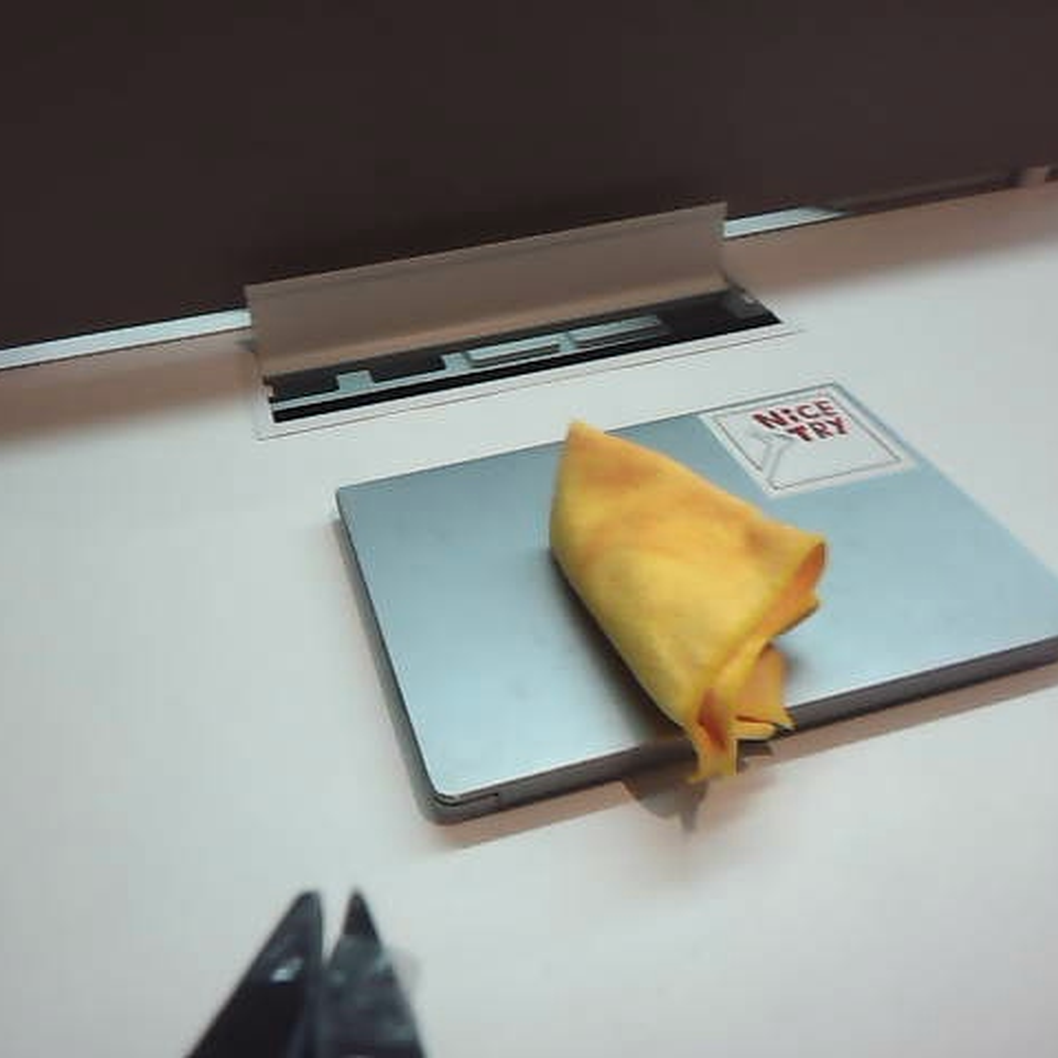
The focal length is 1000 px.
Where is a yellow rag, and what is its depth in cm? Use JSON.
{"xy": [686, 578], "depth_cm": 42.5}
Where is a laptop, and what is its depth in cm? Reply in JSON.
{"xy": [488, 640], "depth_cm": 47.6}
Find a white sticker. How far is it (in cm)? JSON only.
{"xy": [801, 433], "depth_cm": 58.8}
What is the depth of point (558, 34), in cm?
67.6
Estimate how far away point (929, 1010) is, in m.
0.35
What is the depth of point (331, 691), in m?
0.48
